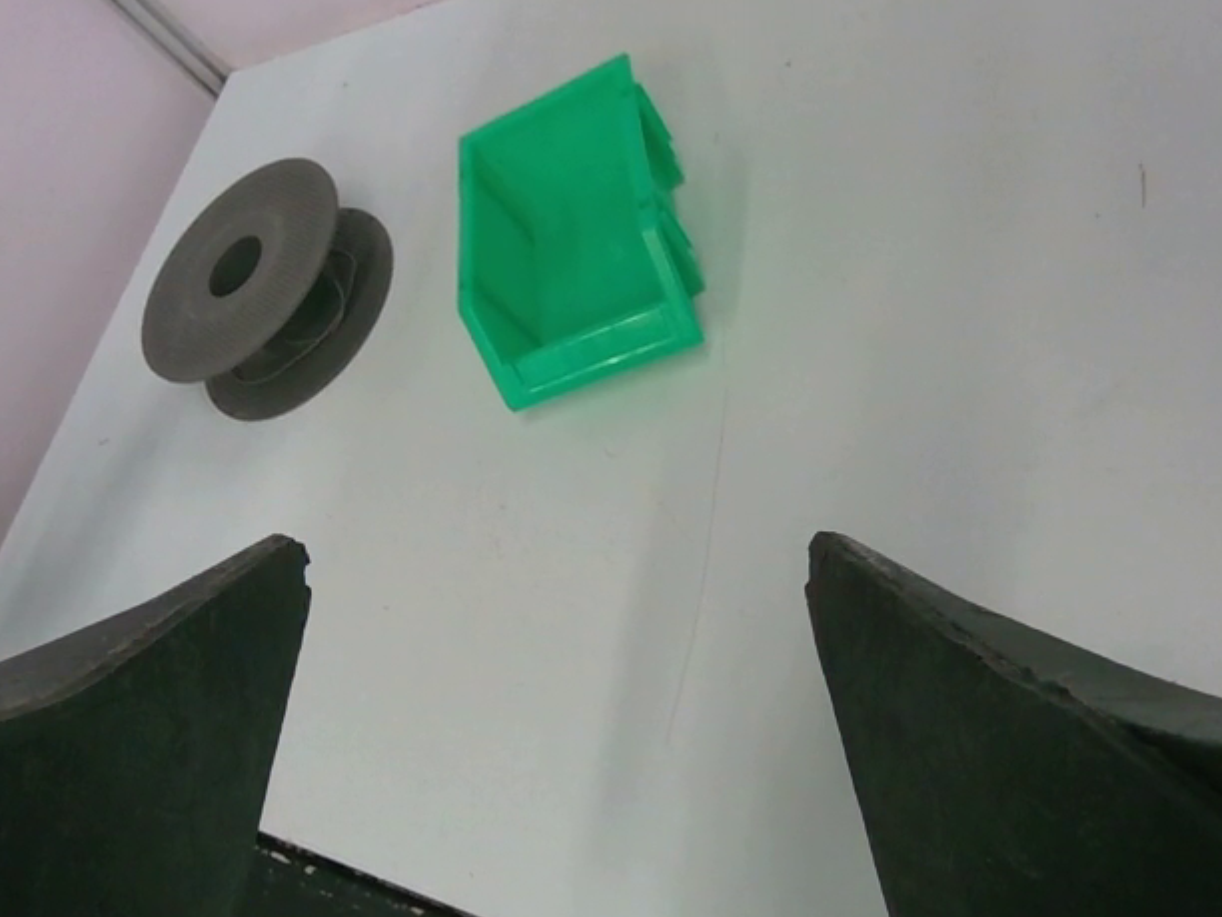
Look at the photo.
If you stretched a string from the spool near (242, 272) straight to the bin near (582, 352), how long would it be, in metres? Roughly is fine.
About 0.33 metres
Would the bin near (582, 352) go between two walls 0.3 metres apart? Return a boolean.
True
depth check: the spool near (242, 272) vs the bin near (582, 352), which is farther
The spool
